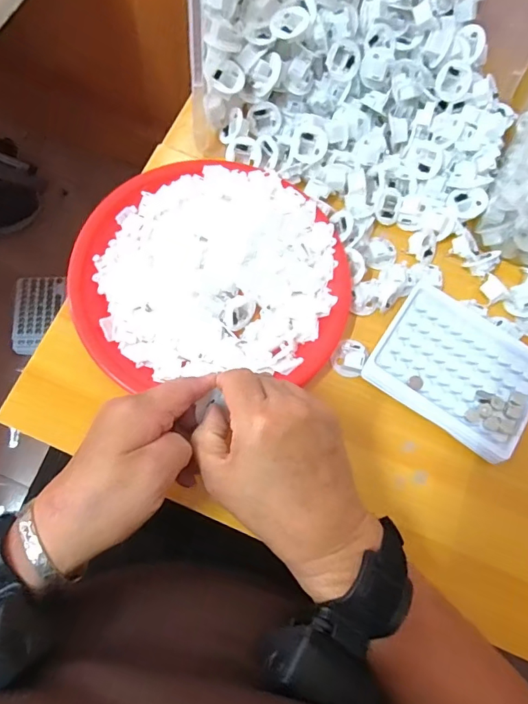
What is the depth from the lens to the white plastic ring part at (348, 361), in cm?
39.6
